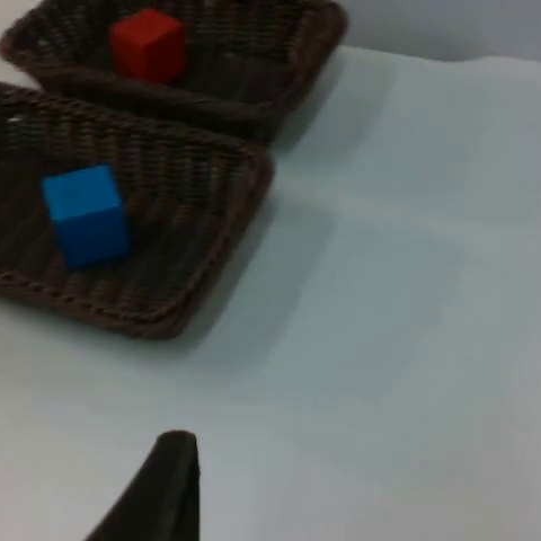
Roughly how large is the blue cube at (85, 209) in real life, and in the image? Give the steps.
True span ≈ 6.8 cm
Opposite edges: (75, 171), (100, 260)
Span in pixels = √((100 − 75)² + (260 − 171)²) = 92 px
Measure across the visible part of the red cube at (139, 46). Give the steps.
True span ≈ 7.1 cm
Opposite edges: (111, 46), (186, 46)
Span in pixels = 186 − 111 = 75 px
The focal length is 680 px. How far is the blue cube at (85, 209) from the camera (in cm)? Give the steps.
Depth = focal length × true span / span in pixels = 680 × 6.8 / 92 = 50.3 cm
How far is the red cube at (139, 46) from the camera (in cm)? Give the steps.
Depth = focal length × true span / span in pixels = 680 × 7.1 / 75 = 64.4 cm
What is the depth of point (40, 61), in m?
0.606
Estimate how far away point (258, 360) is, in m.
0.471
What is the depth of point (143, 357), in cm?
47.7
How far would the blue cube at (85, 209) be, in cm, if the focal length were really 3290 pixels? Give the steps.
Depth = focal length × true span / span in pixels = 3290 × 6.8 / 92 = 243.2 cm
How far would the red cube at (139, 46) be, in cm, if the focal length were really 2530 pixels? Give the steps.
Depth = focal length × true span / span in pixels = 2530 × 7.1 / 75 = 239.5 cm
